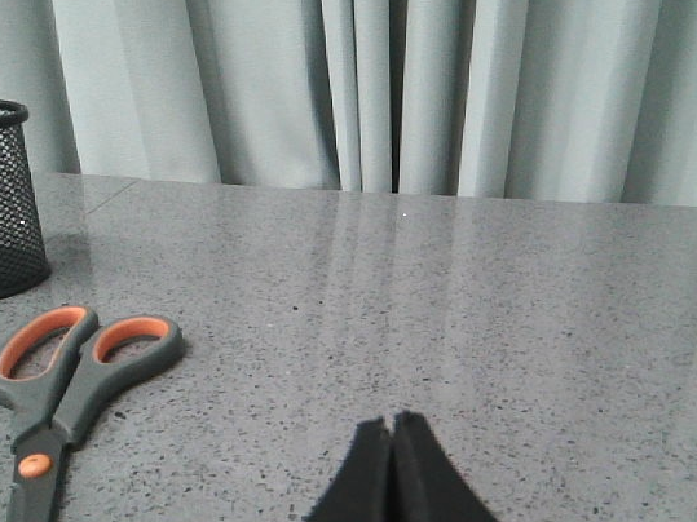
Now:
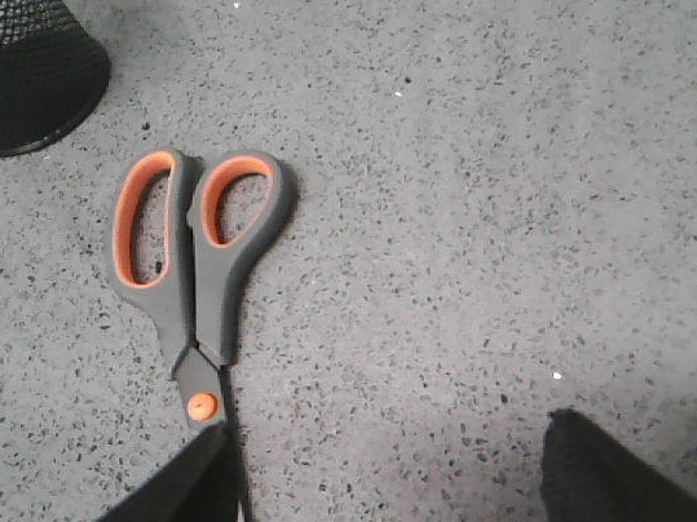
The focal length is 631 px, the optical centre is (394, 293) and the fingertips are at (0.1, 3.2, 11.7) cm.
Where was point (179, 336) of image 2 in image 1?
[38, 413]
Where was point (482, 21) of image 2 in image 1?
[357, 290]
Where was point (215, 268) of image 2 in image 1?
[93, 375]
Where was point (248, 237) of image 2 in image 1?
[132, 360]
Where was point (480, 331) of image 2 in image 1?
[322, 445]
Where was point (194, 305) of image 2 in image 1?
[61, 397]
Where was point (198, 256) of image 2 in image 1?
[80, 368]
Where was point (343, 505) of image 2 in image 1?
out of view
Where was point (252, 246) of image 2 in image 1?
[133, 367]
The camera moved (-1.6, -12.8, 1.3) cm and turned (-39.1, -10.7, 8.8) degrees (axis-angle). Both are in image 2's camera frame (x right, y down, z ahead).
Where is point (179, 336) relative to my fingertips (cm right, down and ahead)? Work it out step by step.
Same point in image 1: (38, 413)
Lens distortion: small
Without the rotation = (38, 413) rotated by (39.1, 10.7, -8.8) degrees = (149, 11)
Shift in y = 11 − 336 = -325 px
Pixels from centre = 11 − 293 = -282 px
Depth = (focal length × move down − pixels from centre × move ahead) ÷ shift = (631 × (-12.8) − (-282) × 1.3) ÷ (-325) = (-8076.8 − (-366.6)) ÷ (-325) = -7710.2 ÷ (-325) = 23.7 cm
Right of the camera = (x − centre x) × depth ÷ focal length = (179 − 394) × 23.7 ÷ 631 = -8.1 cm
Down from the camera = (y − centre y) × depth ÷ focal length = (336 − 293) × 23.7 ÷ 631 = 1.6 cm
Offset = (right, down, depth) − fingertips = (-8.1, 1.6, 23.7) − (0.1, 3.2, 11.7) = (-8.2, -1.6, 12.0) cm
Is that point where the fingertips would close? no
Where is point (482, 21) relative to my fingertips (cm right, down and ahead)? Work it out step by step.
Same point in image 1: (357, 290)
Lens distortion: small
Without the rotation = (357, 290) rotated by (39.1, 10.7, -8.8) degrees = (445, -229)
Shift in y = -229 − 21 = -250 px
Pixels from centre = -229 − 293 = -522 px
Depth = (focal length × move down − pixels from centre × move ahead) ÷ shift = (631 × (-12.8) − (-522) × 1.3) ÷ (-250) = (-8076.8 − (-678.6)) ÷ (-250) = -7398.2 ÷ (-250) = 29.6 cm
Right of the camera ≈ 4.1 cm
Down from the camera ≈ -12.6 cm
Offset = (right, down, depth) − fingertips = (4.1, -12.6, 29.6) − (0.1, 3.2, 11.7) = (4.0, -15.8, 17.9) cm
Is that point where the fingertips would close? no
